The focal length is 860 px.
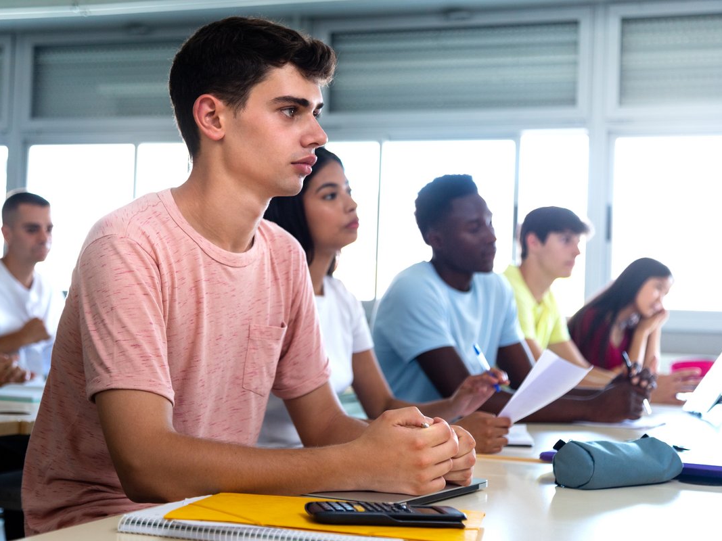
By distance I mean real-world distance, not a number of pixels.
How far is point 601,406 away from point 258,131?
1.30 m

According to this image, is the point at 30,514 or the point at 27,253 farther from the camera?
the point at 27,253

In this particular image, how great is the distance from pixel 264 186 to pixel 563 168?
4.42 metres

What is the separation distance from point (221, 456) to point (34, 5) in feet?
19.0

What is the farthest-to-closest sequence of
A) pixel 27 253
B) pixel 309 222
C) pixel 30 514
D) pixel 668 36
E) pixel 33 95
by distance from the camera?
pixel 33 95
pixel 668 36
pixel 27 253
pixel 309 222
pixel 30 514

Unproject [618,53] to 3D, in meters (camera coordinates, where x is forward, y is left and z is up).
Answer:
(5.49, -1.63, 1.38)

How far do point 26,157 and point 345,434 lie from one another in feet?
18.6

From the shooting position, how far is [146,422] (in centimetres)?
118

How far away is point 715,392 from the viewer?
2.71 meters

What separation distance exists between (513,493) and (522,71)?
15.8 feet

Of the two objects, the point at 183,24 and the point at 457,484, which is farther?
the point at 183,24

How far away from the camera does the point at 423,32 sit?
588 centimetres

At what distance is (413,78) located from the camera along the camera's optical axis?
19.3 feet

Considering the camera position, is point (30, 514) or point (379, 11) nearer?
point (30, 514)

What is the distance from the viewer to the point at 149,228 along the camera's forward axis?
4.46 ft

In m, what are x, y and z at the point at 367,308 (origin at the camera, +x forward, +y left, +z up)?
(5.81, -0.04, -0.25)

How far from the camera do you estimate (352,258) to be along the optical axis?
19.2 ft

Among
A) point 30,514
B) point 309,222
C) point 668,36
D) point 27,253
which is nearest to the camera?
point 30,514

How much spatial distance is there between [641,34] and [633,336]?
7.74 ft

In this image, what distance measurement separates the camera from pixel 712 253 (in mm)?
5245

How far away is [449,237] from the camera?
2.74m

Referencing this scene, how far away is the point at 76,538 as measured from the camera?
0.90 m

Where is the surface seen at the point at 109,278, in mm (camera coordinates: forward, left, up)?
(1265, 369, -12)
